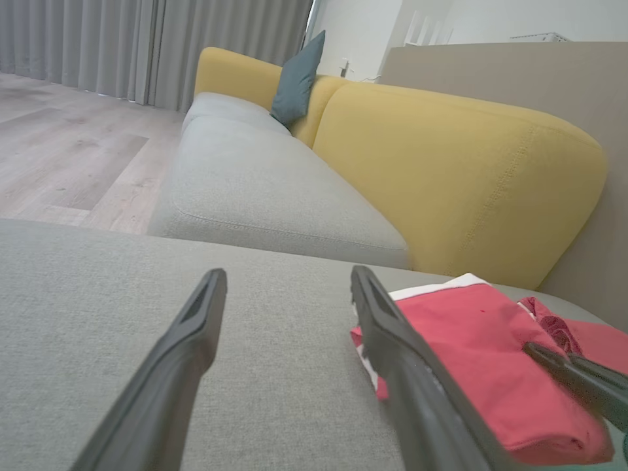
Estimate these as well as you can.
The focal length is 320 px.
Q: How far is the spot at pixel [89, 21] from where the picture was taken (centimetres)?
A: 274.3
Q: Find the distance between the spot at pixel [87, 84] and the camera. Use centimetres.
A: 294.6
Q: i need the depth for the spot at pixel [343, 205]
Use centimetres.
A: 78.4
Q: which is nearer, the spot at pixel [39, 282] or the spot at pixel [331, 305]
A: spot at pixel [39, 282]
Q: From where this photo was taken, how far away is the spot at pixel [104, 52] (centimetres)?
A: 288.0
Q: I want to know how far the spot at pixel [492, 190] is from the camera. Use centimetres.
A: 66.2
